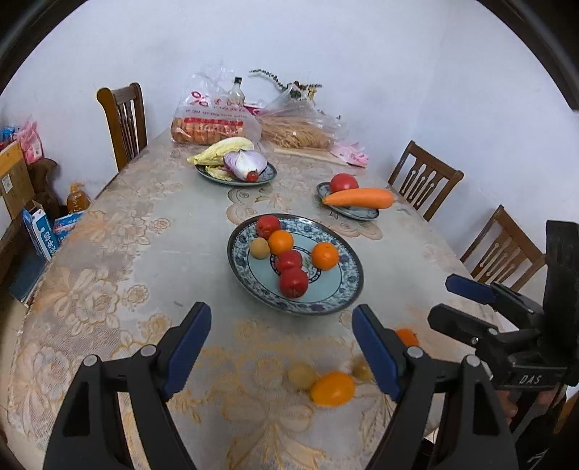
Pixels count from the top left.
Rotate this image 180 degrees: would the tomato @ (292, 280) then appear lower than the carrot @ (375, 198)? No
If a fog effect that thickens with distance were added to this image, which of the tomato @ (292, 280) or the carrot would stay more clearly visible? The tomato
By the rule that equal-sized things look smaller with distance, which of two equal-sized objects at these positions would seem smallest, the tomato @ (292, 280) or the carrot? The carrot
